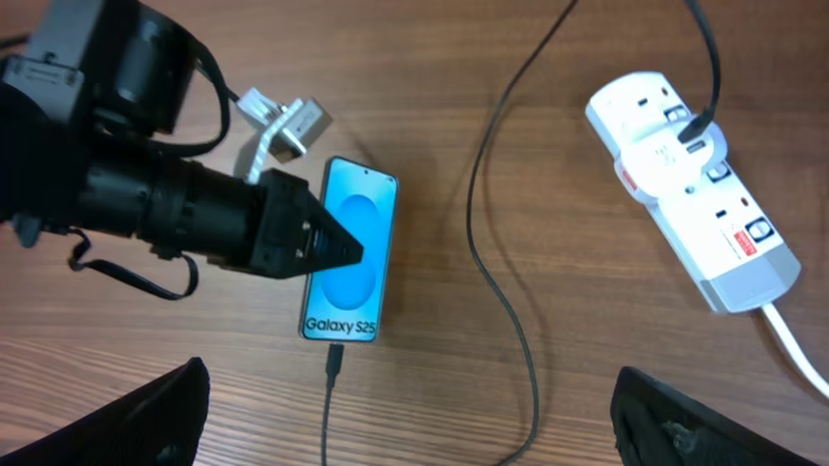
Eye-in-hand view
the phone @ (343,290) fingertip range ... 0.257 m
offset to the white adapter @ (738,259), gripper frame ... Right 0.246 m; down 0.078 m; forward 0.206 m
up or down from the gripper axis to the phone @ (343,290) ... Down
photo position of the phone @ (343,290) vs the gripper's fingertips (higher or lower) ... Higher
